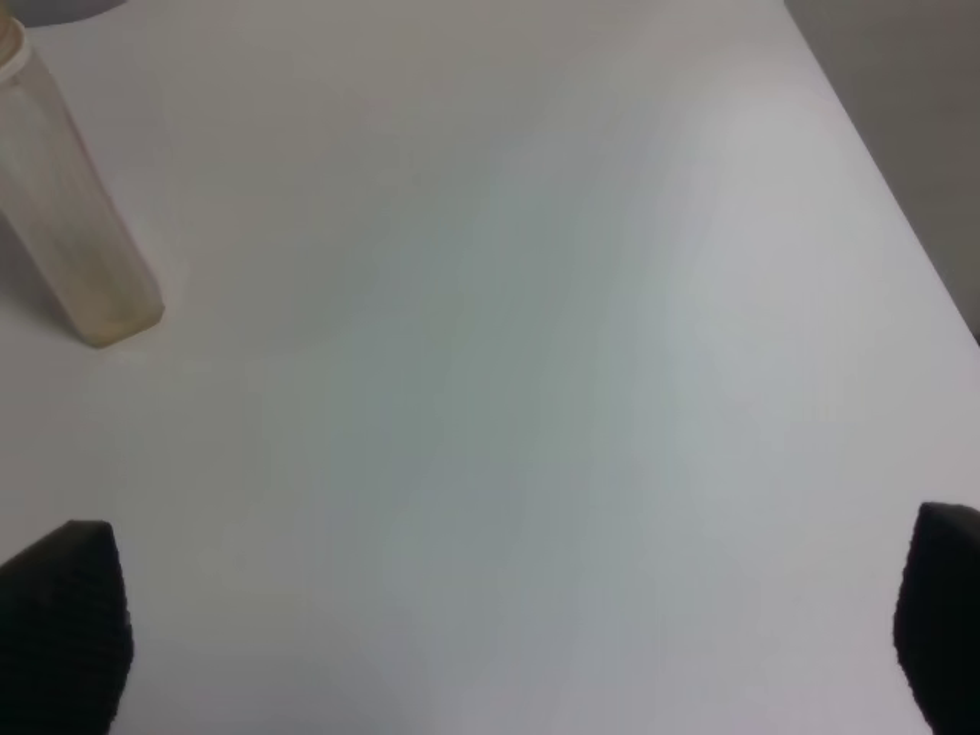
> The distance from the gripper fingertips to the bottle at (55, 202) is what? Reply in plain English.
Estimated at 39.5 cm.
